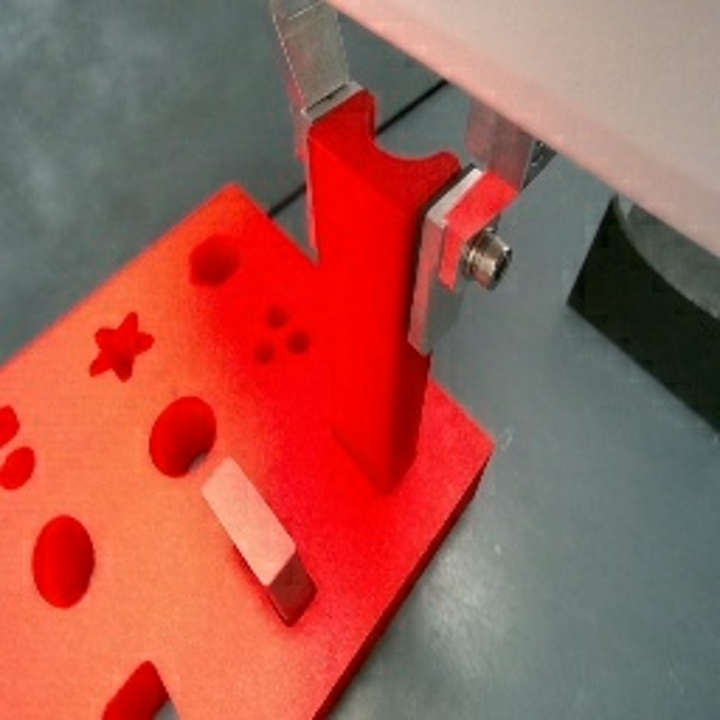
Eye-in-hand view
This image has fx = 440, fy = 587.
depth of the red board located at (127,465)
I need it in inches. Maybe 9.1 in.
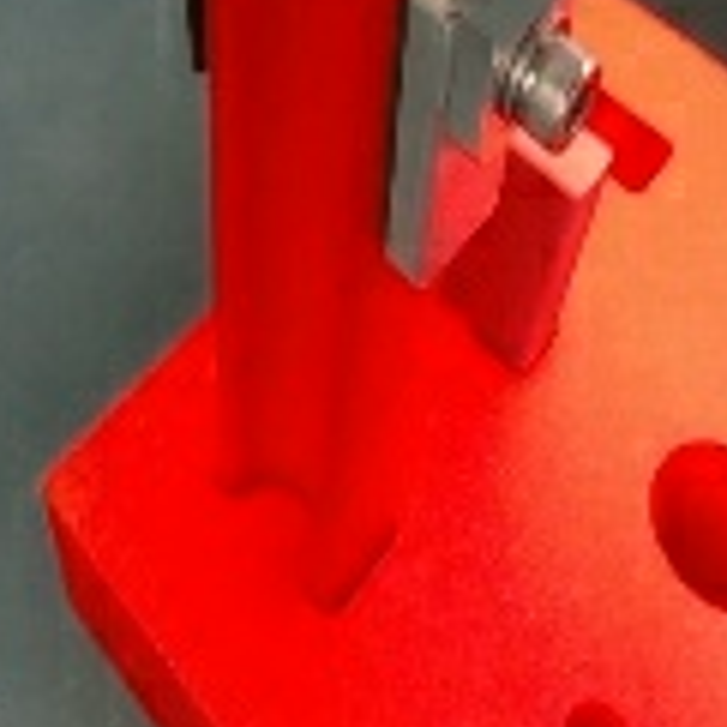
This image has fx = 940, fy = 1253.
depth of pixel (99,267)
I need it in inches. Maybe 12.4 in.
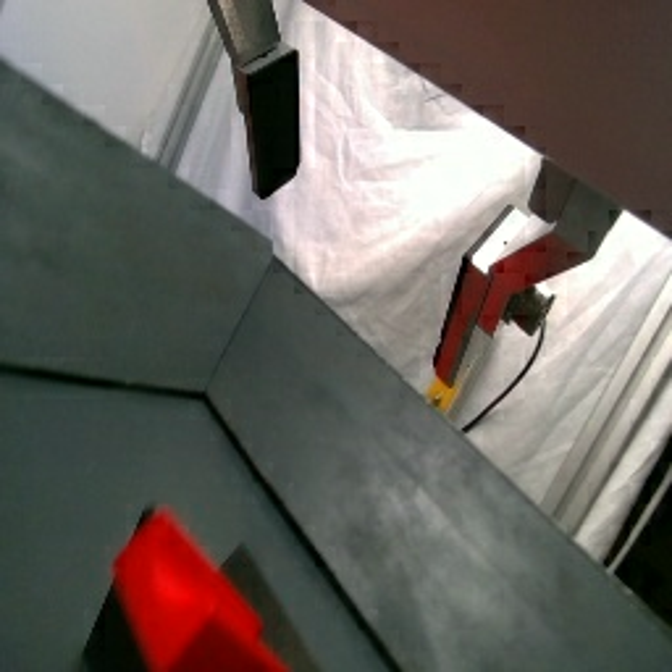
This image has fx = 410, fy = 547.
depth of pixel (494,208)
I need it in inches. Maybe 22.9 in.
